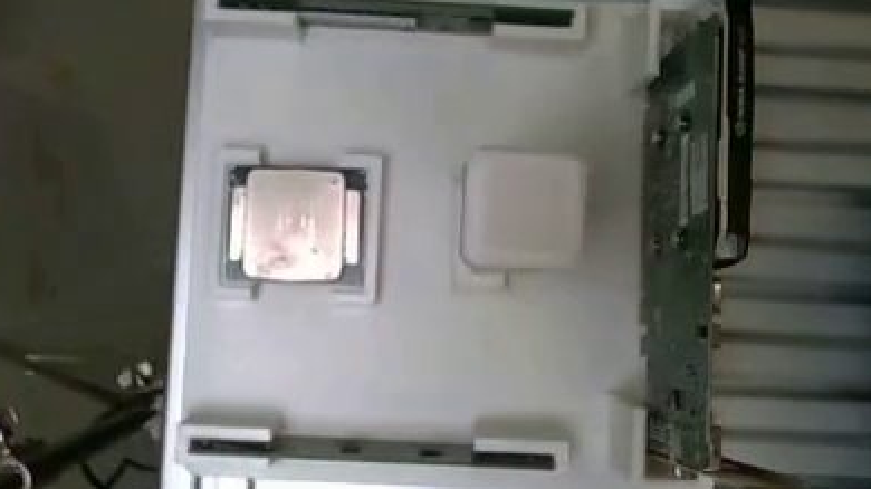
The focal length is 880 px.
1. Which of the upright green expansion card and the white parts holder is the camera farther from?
The white parts holder
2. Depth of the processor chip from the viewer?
Around 0.334 metres
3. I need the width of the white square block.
Around 0.028 metres
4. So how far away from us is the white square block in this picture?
Around 0.206 metres
